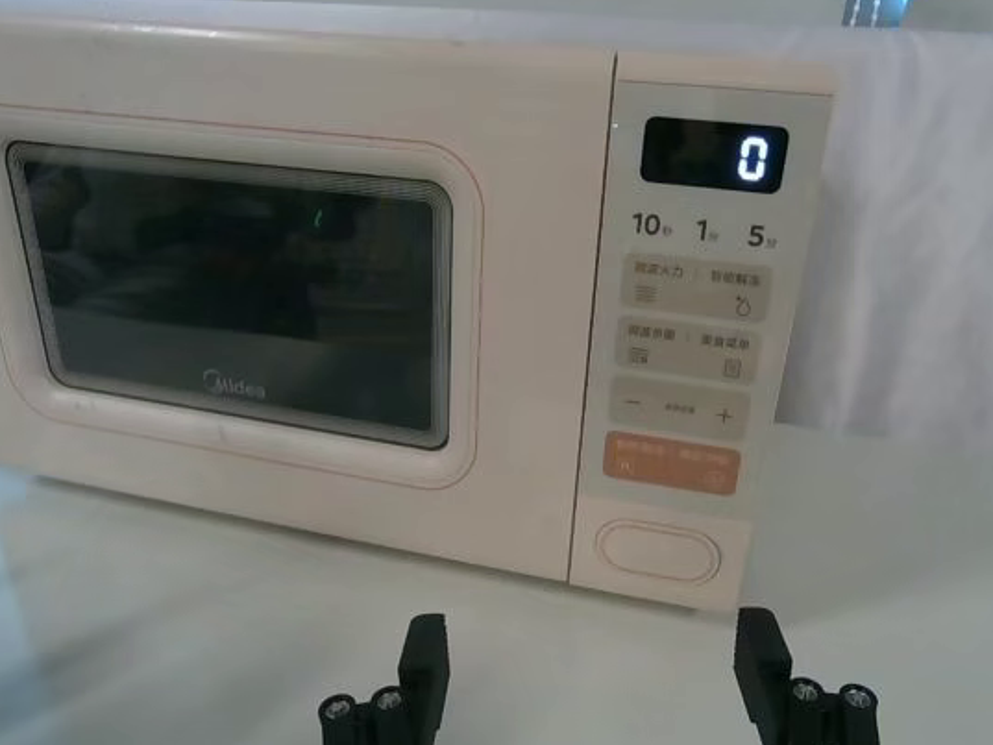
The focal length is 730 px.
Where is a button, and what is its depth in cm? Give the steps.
Position in the image: (655, 553)
Edges: (597, 542), (719, 559)
Size in the image = √((719 - 597)² + (559 - 542)²) = 123 px
Physical size ≈ 5.6 cm
Depth = focal length × physical size / size in the image = 730 × 5.6 / 123 = 33.2 cm
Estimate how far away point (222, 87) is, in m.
0.295
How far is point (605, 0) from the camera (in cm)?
67.1
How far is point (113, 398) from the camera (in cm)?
37.5
